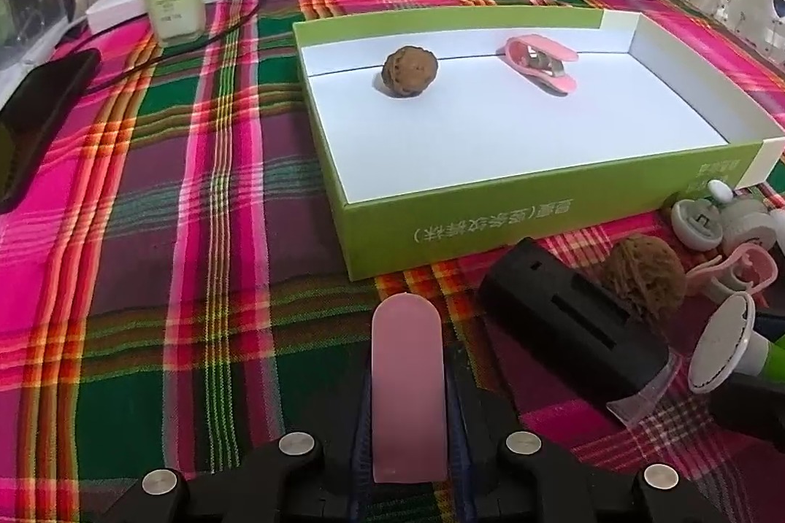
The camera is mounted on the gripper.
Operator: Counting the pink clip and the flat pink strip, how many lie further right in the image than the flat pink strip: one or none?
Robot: one
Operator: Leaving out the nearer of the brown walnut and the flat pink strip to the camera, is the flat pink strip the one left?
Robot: no
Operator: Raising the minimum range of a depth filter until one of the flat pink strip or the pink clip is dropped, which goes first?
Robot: the flat pink strip
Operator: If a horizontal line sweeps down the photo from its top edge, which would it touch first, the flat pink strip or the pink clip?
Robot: the pink clip
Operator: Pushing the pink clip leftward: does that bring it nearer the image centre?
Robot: yes
